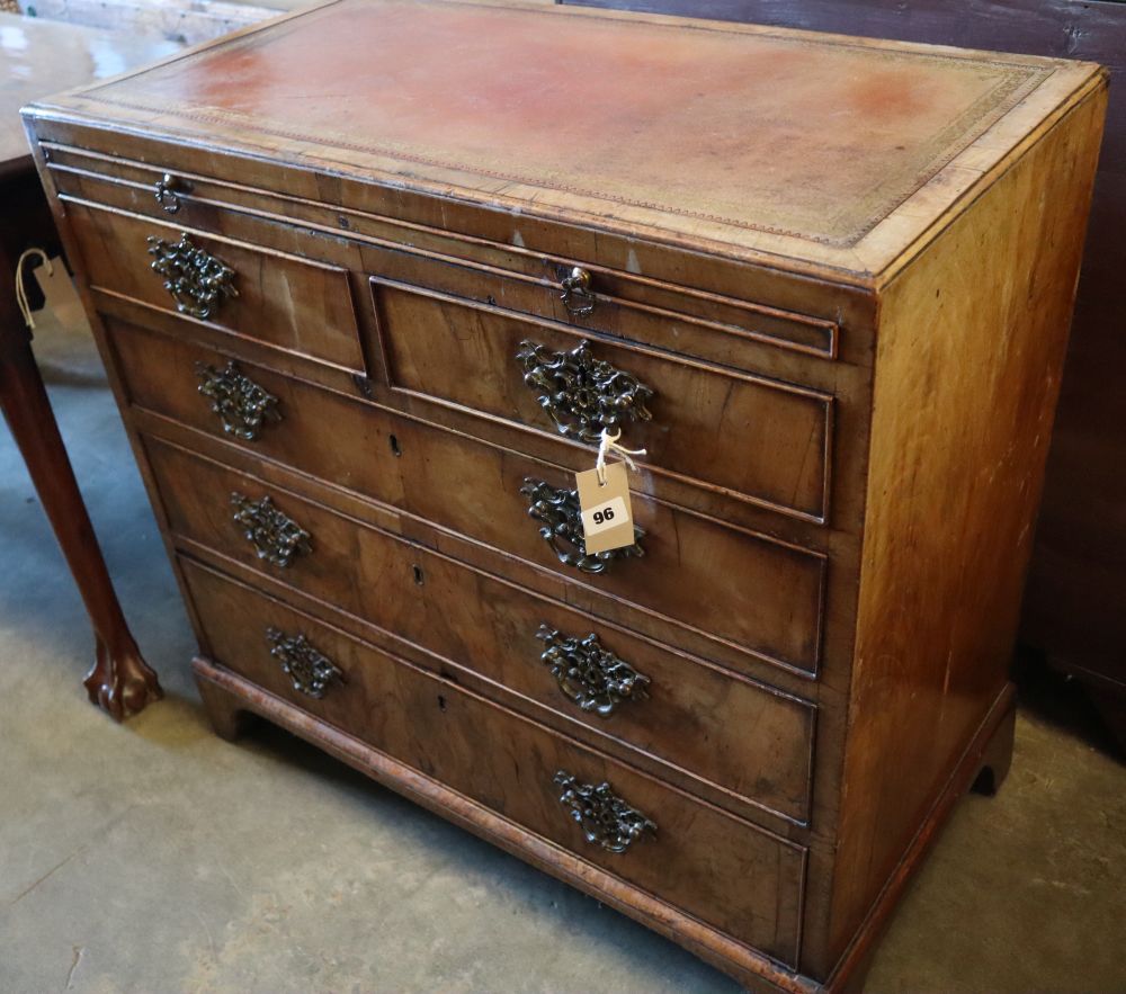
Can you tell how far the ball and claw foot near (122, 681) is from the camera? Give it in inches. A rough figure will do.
Close to 91 in.
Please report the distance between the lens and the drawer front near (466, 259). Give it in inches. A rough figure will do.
It's 61 in away.
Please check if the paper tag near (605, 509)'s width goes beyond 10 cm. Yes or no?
No.
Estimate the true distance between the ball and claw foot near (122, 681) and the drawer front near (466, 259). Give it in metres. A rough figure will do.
I get 0.95 m.
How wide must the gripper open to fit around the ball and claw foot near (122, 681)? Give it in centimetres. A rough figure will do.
Around 8 cm, I'd say.
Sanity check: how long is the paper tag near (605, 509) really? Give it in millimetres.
I'd guess 69 mm.
